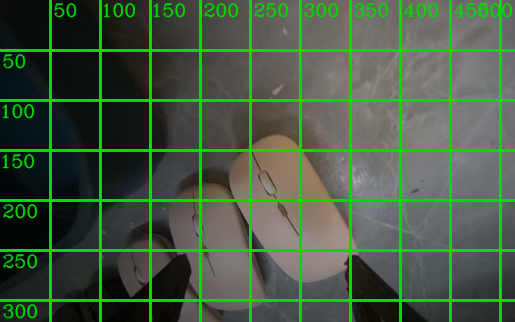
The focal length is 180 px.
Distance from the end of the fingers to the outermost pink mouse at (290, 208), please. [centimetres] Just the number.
3.6
